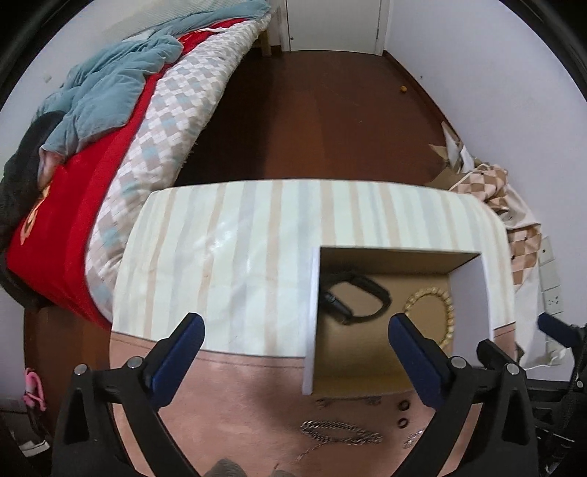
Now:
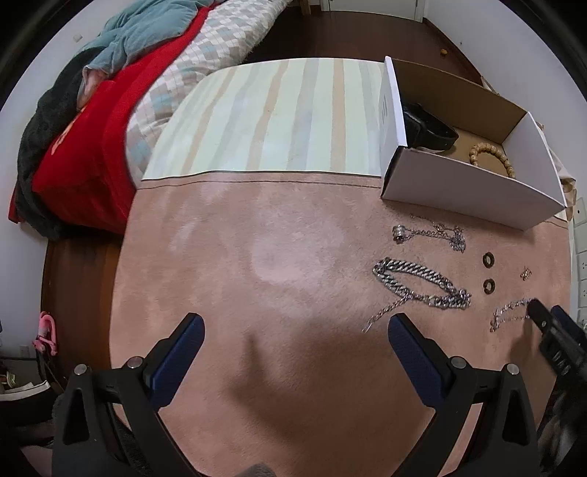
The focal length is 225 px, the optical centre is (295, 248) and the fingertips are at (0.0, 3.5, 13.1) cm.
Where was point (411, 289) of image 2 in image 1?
[332, 436]
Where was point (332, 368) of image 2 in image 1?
out of view
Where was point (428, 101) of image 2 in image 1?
[364, 263]
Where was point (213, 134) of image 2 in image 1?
[162, 297]
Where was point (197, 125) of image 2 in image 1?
[146, 287]
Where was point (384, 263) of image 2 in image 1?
[309, 424]
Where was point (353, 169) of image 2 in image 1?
[283, 350]
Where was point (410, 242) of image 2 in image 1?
[331, 407]
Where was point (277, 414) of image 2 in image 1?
out of view
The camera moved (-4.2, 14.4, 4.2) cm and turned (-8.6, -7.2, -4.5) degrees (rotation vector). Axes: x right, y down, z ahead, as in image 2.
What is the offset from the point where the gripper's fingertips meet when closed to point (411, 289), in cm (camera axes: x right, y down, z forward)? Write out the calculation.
Same point in image 1: (332, 436)
Lens distortion: too large to triangulate
Estimated depth ≈ 15.5 cm
Right of the camera ≈ 9.0 cm
Down from the camera ≈ 3.2 cm
From the fingertips = (right, down, depth) - fingertips = (9.0, 3.2, 15.5) - (0.0, 3.5, 13.1) = (9.0, -0.3, 2.4) cm
Would the fingertips close on that exact spot? no
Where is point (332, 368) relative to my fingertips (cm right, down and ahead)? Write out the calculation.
Same point in image 1: out of view, so can't triangulate
Estimated depth ≈ 15.0 cm
Right of the camera ≈ 2.8 cm
Down from the camera ≈ 9.0 cm
From the fingertips = (right, down, depth) - fingertips = (2.8, 9.0, 15.0) - (0.0, 3.5, 13.1) = (2.8, 5.5, 1.9) cm
Would the fingertips close on that exact spot? no
